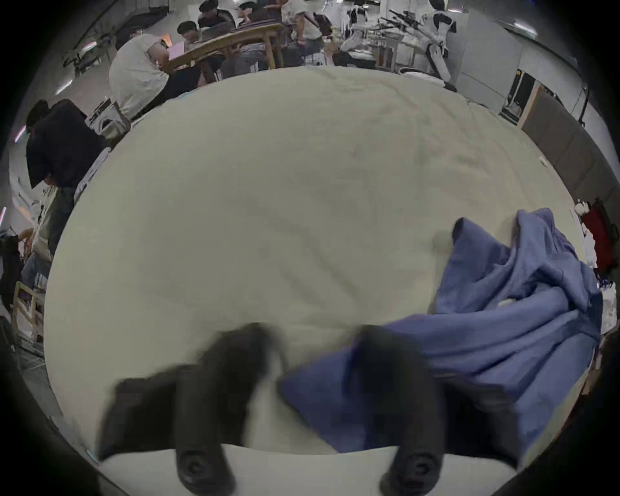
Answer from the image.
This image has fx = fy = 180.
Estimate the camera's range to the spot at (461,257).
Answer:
0.103 m.
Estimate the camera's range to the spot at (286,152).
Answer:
0.179 m.
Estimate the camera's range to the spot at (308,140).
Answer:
0.187 m.
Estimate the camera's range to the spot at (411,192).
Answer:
0.147 m.
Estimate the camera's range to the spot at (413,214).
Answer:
0.136 m.
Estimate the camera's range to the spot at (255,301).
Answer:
0.113 m.
